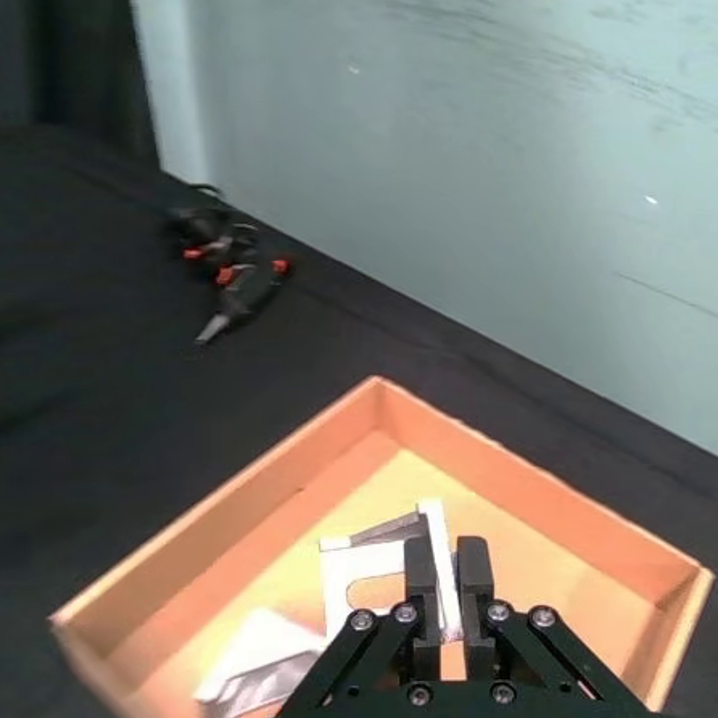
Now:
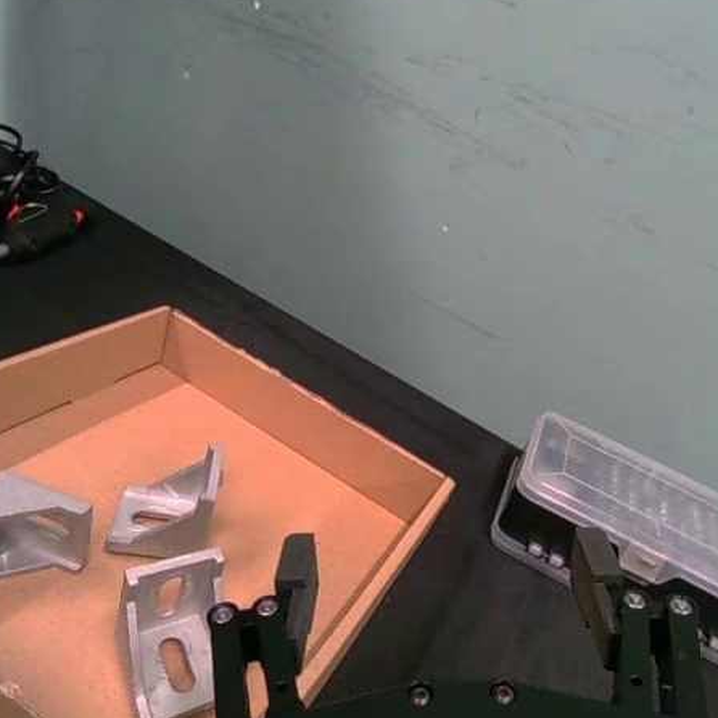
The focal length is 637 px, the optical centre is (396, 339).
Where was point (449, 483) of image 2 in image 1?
[707, 576]
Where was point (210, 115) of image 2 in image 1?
[383, 108]
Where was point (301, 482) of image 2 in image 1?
[534, 560]
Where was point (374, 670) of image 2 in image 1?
out of view
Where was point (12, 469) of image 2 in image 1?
[262, 574]
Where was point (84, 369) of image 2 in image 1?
[309, 457]
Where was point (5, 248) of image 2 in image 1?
[224, 320]
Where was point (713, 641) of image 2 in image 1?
out of view
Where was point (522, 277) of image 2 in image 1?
out of view
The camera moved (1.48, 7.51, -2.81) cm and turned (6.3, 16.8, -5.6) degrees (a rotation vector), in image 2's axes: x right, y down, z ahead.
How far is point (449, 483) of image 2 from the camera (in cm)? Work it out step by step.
Match in image 1: (707, 576)
Lens distortion: small
Without the rotation = (707, 576) rotated by (-6.3, -16.8, 5.6) degrees = (483, 654)
Disparity in y = 654 - 483 = 171 px
Pixels from centre = 654 - 339 = 315 px
Depth = (focal length * move down - pixels from centre * move ahead) / disparity = (637 * 7.51 - 315 * (-2.81)) / 171 = (4783.87 - (-885.15)) / 171 = 5669.02 / 171 = 33.2 cm
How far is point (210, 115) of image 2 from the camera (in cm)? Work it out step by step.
Match in image 1: (383, 108)
Lens distortion: small
Without the rotation = (383, 108) rotated by (-6.3, -16.8, 5.6) degrees = (213, 167)
Disparity in y = 167 - 115 = 52 px
Pixels from centre = 167 - 339 = -172 px
Depth = (focal length * move down - pixels from centre * move ahead) / disparity = (637 * 7.51 - (-172) * (-2.81)) / 52 = (4783.87 - 483.32) / 52 = 4300.55 / 52 = 82.7 cm
